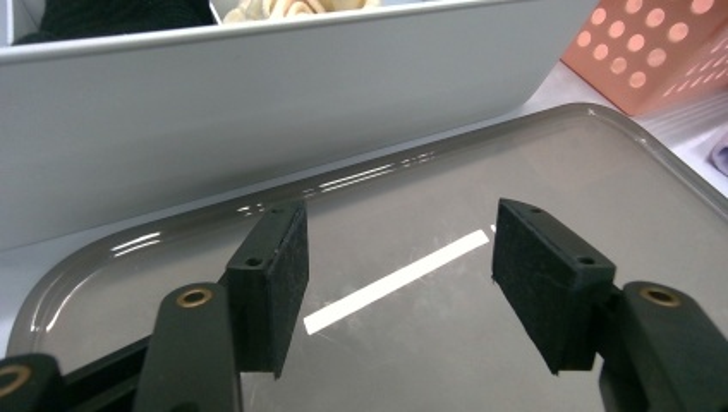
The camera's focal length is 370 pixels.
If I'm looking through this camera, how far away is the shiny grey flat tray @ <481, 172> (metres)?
0.188 m

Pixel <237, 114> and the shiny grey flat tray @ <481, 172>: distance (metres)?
0.122 m

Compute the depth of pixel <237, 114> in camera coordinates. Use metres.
0.121 m

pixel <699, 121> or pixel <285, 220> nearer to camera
Pixel <285, 220>

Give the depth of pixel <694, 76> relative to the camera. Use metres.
0.227 m

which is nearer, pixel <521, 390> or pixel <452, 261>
Pixel <521, 390>

